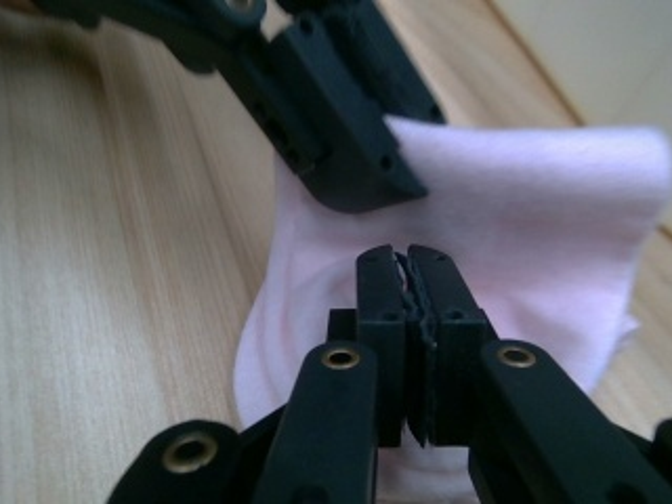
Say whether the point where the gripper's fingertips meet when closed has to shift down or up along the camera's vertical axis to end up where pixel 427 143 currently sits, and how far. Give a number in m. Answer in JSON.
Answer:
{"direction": "up", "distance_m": 0.027}

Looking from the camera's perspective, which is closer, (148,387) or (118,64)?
(148,387)

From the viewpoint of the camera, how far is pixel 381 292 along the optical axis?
75 mm

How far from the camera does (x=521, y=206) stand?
8.2 cm

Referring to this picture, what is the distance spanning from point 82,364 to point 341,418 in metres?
0.088

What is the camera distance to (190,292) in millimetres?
126

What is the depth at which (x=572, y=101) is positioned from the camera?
172mm

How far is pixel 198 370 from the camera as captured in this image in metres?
0.115

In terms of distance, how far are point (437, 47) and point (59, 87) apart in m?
0.145

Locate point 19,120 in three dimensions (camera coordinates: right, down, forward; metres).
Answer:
(-0.101, -0.042, 0.152)

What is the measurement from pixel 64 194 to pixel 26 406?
0.061m

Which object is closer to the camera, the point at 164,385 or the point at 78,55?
the point at 164,385

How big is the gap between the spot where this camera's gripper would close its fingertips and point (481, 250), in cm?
2.7

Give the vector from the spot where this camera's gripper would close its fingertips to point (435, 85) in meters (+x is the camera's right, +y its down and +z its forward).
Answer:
(0.025, -0.073, 0.068)

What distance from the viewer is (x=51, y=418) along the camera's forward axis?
0.107 meters

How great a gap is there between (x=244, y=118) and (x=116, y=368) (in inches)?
3.59

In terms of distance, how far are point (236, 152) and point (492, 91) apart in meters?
0.105

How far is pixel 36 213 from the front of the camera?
135mm

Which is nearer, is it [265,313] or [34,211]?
[265,313]

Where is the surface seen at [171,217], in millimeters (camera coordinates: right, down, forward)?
(-48, -10, 138)

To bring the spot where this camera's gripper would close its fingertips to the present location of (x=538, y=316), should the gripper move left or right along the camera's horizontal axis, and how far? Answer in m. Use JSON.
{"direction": "right", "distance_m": 0.027}

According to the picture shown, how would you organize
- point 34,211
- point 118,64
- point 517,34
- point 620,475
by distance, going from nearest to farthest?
point 620,475, point 34,211, point 118,64, point 517,34

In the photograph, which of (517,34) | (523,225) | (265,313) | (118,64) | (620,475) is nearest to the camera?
(620,475)

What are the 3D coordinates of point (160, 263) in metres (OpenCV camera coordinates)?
(-0.048, 0.003, 0.130)

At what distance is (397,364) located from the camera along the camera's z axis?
6.7 centimetres

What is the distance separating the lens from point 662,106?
136 mm

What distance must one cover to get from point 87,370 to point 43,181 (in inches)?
2.48
